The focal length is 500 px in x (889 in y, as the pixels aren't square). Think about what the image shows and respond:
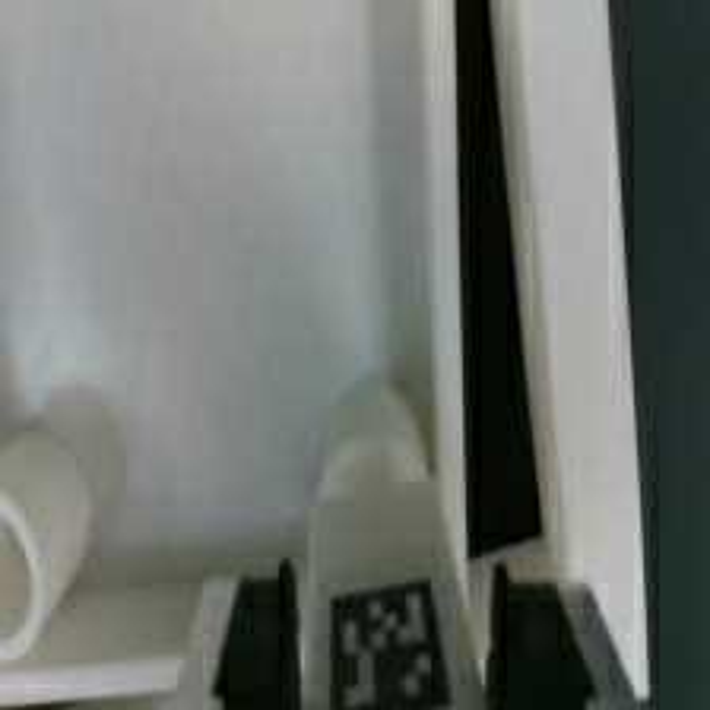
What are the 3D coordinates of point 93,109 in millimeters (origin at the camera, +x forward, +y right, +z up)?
(151, -80, 41)

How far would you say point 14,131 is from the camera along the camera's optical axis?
15.3 cm

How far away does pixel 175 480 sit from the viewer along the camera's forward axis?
0.168m

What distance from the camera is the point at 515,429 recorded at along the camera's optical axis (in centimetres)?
16.0

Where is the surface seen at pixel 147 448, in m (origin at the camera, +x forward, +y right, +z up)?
(0.167, -0.071, -0.019)

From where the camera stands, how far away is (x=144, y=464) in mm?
168

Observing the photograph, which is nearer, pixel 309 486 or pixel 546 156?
pixel 546 156

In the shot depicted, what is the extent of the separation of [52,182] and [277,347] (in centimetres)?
7.4

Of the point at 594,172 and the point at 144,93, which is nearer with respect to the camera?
the point at 594,172

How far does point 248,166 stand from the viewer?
0.497 feet

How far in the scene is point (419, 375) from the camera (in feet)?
0.521

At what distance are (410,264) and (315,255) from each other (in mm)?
29

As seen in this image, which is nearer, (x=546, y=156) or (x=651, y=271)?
(x=546, y=156)

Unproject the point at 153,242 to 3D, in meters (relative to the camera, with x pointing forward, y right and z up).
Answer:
(0.157, -0.064, 0.019)

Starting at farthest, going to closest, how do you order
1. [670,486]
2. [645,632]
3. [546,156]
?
1. [670,486]
2. [645,632]
3. [546,156]

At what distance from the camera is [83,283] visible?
0.160 metres

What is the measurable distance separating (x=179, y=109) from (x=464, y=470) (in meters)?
0.108

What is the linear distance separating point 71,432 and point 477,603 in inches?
5.30

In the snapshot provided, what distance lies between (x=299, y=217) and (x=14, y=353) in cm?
9.8

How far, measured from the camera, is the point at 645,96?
146 mm

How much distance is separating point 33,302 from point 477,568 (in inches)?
5.93

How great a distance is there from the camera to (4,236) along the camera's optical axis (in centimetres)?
15.9

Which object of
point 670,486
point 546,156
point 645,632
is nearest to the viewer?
point 546,156
